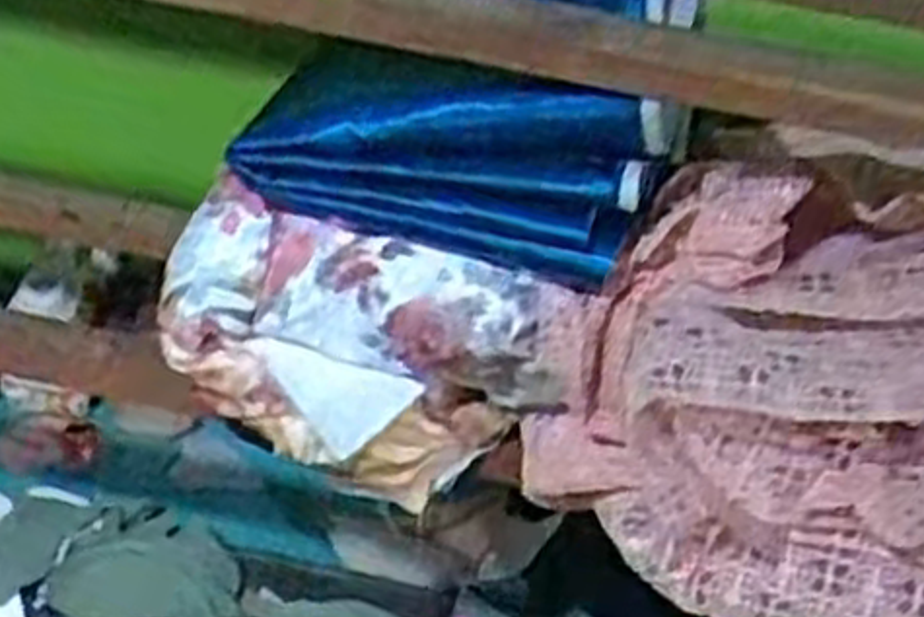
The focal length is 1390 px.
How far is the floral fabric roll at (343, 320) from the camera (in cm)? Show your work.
Endpoints: (166, 263), (565, 400)
True size ≈ 21.7 cm
Size in pixels = sqrt((565 - 166)^2 + (400 - 263)^2) = 422 px
Distance = focal length * true size / size in pixels = 1390 * 21.7 / 422 = 71.5 cm
